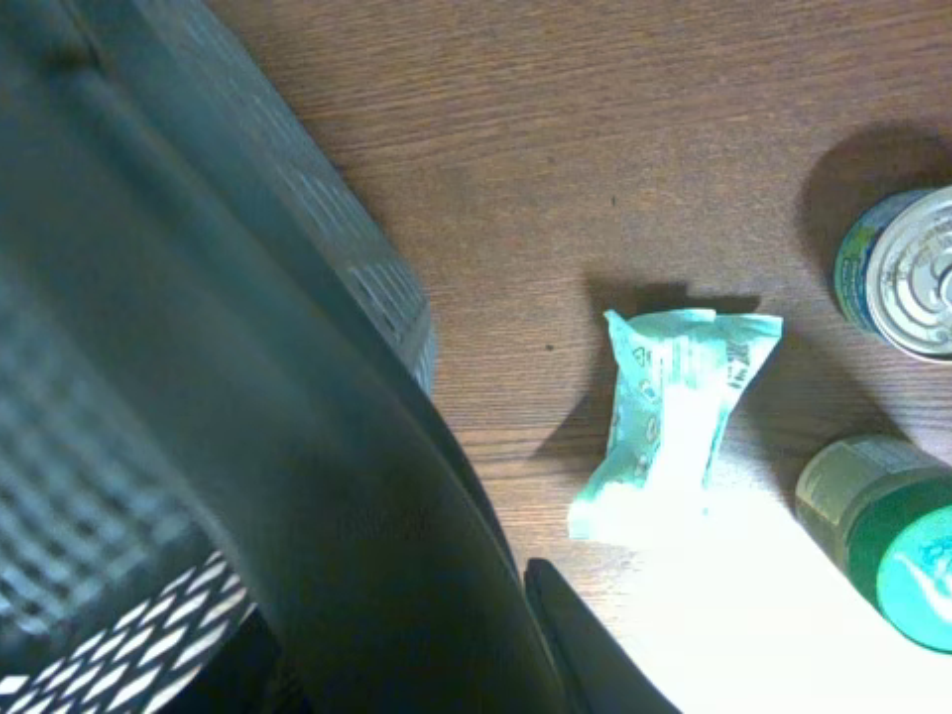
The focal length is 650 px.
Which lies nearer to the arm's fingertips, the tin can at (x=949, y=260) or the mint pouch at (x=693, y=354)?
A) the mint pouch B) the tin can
A)
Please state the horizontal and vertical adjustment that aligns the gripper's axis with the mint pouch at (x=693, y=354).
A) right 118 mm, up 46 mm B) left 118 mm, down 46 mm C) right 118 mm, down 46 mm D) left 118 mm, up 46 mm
C)
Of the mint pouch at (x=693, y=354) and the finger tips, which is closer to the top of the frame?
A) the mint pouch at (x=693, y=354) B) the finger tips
A)
